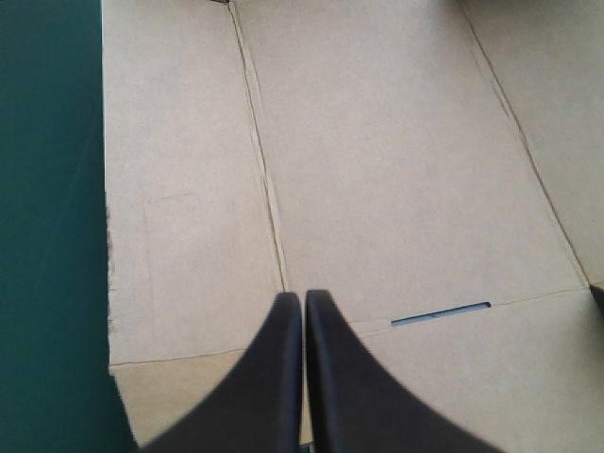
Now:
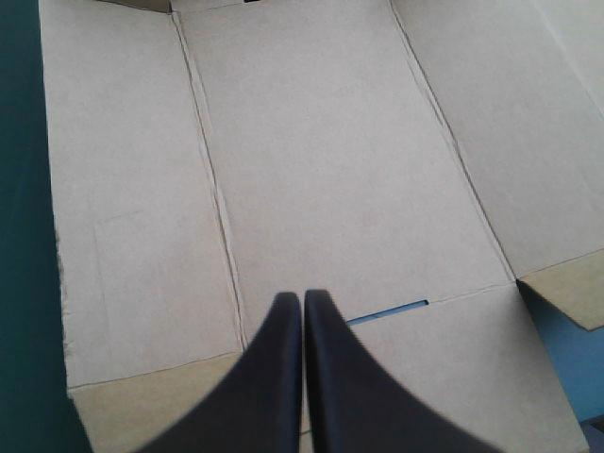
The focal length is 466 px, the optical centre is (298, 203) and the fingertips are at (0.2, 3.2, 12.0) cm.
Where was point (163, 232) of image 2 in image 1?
[212, 216]
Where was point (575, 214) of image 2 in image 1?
out of view
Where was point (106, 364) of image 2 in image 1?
[149, 344]
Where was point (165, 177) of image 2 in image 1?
[216, 162]
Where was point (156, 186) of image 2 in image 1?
[207, 170]
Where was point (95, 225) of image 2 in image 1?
[146, 204]
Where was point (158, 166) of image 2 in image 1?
[209, 150]
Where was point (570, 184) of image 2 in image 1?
out of view
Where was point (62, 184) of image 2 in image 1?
[115, 162]
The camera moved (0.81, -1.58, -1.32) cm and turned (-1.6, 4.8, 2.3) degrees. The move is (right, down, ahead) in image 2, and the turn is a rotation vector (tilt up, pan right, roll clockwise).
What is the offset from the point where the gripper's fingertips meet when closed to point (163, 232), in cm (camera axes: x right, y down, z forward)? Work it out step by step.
Match in image 1: (212, 216)
Lens distortion: small
Corrected for the turn = (212, 216) rotated by (1.6, -4.8, -2.3) degrees = (171, 207)
Shift in y = 207 − 232 = -25 px
Pixels from centre = 207 − 203 = 4 px
Depth = (focal length × move down − pixels from centre × move ahead) / shift = (466 × (-1.58) − 4 × (-1.32)) / (-25) = (-736.28 − (-5.28)) / (-25) = -731 / (-25) = 29.2 cm
Right of the camera = (x − centre x) × depth / focal length = (163 − 298) × 29.2 / 466 = -8.5 cm
Down from the camera = (y − centre y) × depth / focal length = (232 − 203) × 29.2 / 466 = 1.8 cm
From the fingertips = (right, down, depth) − fingertips = (-8.5, 1.8, 29.2) − (0.2, 3.2, 12.0) = (-8.7, -1.4, 17.2) cm
Between the fingers? no
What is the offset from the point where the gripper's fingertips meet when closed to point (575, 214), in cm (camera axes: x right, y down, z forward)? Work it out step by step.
Match in image 1: out of view, so can't triangulate
Depth by eye ≈ 30.6 cm
Right of the camera ≈ 17.9 cm
Down from the camera ≈ 0.7 cm
From the fingertips = (right, down, depth) − fingertips = (17.9, 0.7, 30.6) − (0.2, 3.2, 12.0) = (17.7, -2.5, 18.6) cm
Between the fingers? no
